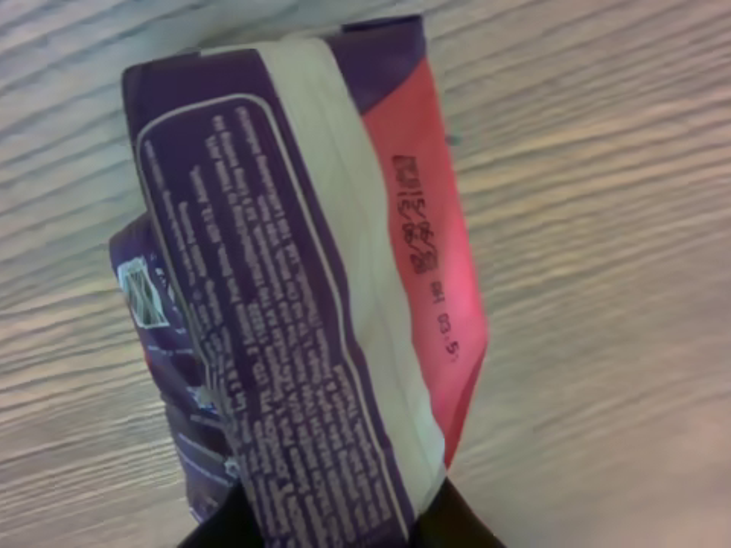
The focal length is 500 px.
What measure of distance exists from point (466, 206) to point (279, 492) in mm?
178

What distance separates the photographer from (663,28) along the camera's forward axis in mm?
204

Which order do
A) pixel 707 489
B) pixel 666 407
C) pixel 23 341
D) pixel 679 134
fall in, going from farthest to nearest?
pixel 707 489 → pixel 666 407 → pixel 679 134 → pixel 23 341

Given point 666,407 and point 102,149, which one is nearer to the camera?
point 102,149

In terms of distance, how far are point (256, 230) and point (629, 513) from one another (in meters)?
0.393

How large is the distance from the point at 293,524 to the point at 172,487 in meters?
0.233

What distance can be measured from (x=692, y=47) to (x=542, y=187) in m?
0.081

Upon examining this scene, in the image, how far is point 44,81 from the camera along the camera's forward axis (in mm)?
164

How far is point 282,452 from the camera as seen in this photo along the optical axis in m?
0.061

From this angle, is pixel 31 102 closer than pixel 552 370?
Yes

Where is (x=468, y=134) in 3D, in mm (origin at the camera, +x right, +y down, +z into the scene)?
(42, -58, 206)

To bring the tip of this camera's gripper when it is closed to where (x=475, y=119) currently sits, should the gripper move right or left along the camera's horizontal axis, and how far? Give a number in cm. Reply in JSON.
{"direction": "right", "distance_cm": 5.0}

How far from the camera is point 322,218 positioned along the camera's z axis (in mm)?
63

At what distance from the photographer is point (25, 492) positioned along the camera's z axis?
23.7cm

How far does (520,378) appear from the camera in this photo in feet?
0.896

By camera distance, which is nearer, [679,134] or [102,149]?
[102,149]

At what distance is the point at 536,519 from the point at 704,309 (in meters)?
0.170

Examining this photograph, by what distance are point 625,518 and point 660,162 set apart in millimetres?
259

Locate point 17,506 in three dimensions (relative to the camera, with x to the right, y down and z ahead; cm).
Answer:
(-17.6, 11.7, 24.0)

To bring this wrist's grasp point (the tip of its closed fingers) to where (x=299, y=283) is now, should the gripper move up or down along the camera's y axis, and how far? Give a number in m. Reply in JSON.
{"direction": "up", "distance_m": 0.033}

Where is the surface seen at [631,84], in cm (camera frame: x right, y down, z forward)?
(11.2, -8.0, 21.2)

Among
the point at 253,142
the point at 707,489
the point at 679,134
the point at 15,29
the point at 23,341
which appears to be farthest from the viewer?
the point at 707,489

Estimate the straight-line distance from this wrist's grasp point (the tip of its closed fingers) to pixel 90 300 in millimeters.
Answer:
156

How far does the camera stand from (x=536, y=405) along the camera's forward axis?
285 millimetres

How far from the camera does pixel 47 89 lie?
0.165 meters

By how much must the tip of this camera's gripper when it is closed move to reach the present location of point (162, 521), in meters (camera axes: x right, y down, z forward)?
(-0.107, 0.101, 0.170)

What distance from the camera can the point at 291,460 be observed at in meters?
0.061
